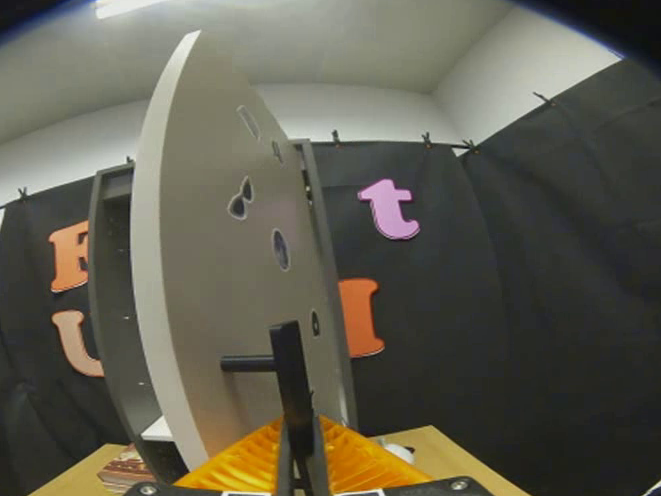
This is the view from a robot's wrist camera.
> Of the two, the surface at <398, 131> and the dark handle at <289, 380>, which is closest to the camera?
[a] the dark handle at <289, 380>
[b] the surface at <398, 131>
a
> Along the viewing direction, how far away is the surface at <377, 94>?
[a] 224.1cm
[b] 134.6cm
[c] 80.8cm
b
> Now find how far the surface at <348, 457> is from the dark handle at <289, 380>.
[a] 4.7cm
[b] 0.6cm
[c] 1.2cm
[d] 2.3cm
a
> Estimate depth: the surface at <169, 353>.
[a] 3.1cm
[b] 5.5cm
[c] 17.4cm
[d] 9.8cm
d
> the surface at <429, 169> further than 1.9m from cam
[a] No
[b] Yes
a
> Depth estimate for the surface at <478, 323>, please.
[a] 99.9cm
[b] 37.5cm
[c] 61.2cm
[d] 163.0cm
a
